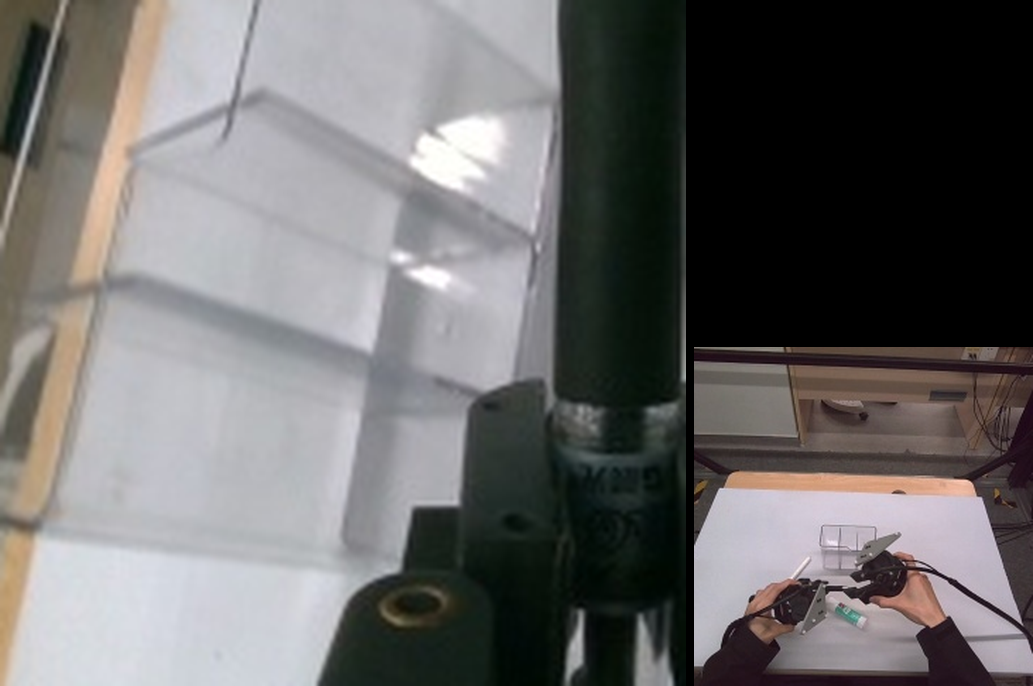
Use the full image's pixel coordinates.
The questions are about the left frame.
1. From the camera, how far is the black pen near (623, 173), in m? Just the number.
0.074
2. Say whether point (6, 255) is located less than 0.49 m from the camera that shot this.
Yes.
